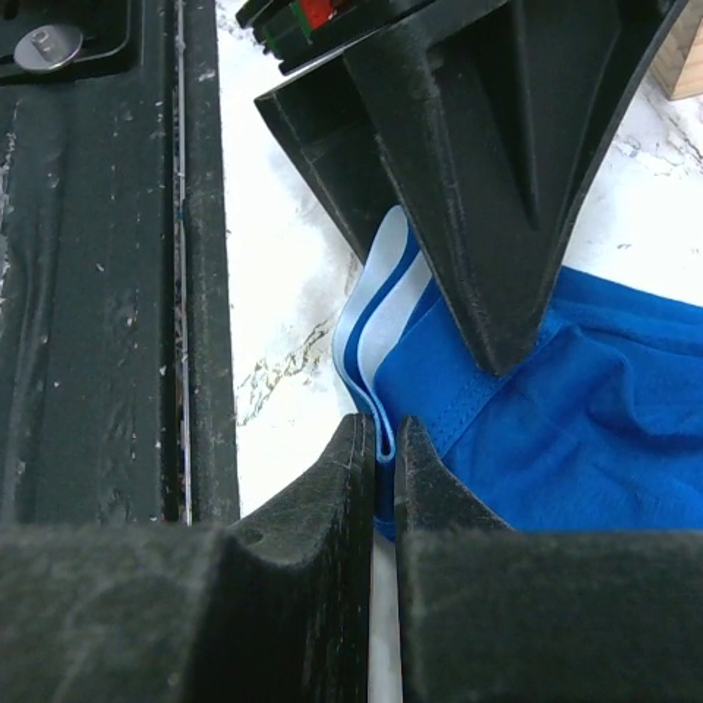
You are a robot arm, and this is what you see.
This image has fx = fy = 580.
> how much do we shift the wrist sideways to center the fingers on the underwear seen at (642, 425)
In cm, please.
right by 6.5 cm
